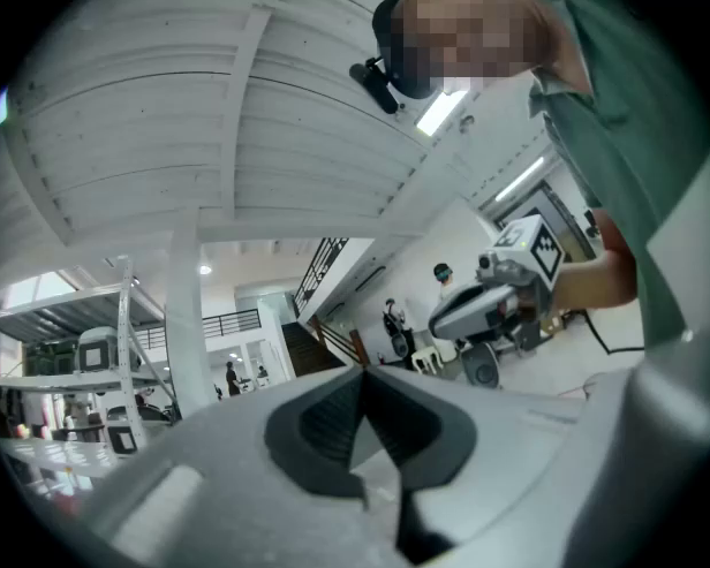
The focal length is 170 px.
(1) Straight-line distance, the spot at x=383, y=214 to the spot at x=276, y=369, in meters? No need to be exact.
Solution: 3.95 meters
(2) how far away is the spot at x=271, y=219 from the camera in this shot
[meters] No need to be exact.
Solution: 1.64 meters
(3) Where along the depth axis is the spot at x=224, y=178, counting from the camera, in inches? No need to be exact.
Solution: 42 inches
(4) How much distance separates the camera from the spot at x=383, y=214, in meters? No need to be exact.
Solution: 2.52 meters
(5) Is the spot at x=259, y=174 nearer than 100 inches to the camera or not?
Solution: Yes
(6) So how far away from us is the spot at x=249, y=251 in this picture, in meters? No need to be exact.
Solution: 6.49 meters
